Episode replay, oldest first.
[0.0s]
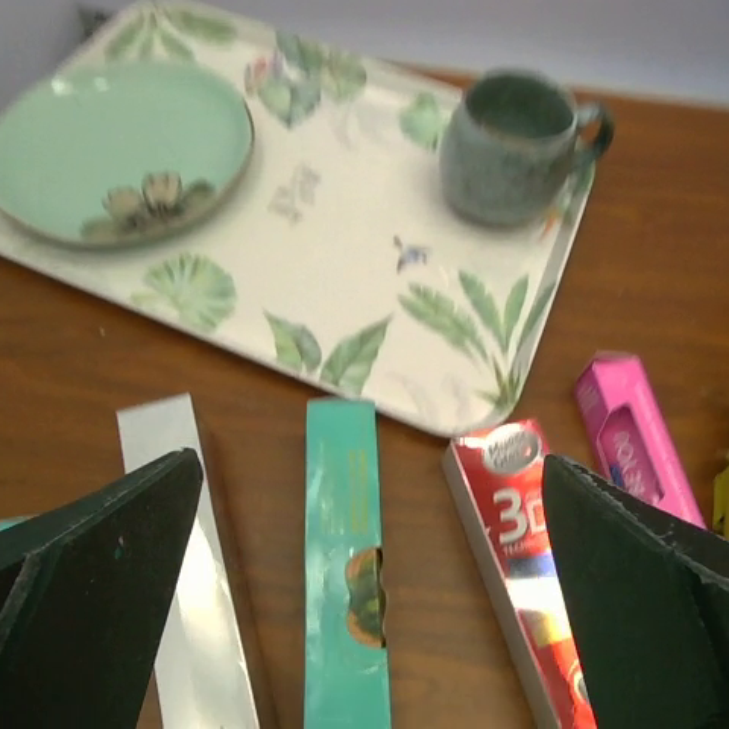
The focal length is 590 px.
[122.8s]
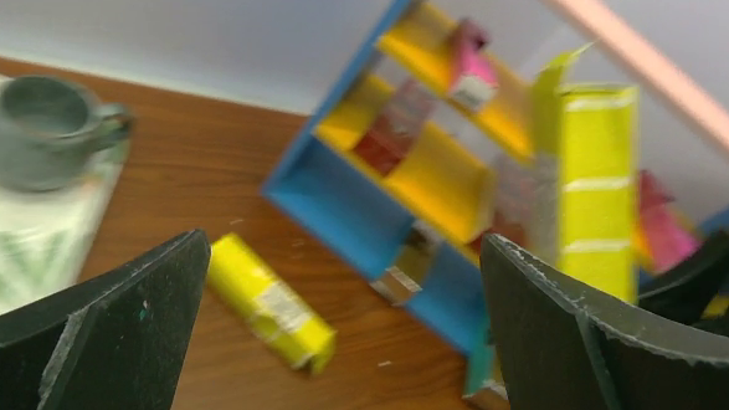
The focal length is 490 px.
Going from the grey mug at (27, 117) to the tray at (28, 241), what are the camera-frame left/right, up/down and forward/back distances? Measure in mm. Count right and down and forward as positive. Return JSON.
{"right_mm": 11, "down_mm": 114, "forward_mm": -13}
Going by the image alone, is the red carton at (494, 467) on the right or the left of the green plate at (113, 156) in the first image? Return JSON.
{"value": "right"}
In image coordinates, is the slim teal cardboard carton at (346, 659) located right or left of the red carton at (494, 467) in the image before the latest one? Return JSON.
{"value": "left"}
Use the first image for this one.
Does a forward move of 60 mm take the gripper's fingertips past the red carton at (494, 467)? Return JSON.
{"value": false}
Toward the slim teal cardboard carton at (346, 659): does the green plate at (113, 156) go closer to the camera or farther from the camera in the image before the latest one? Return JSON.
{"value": "closer"}
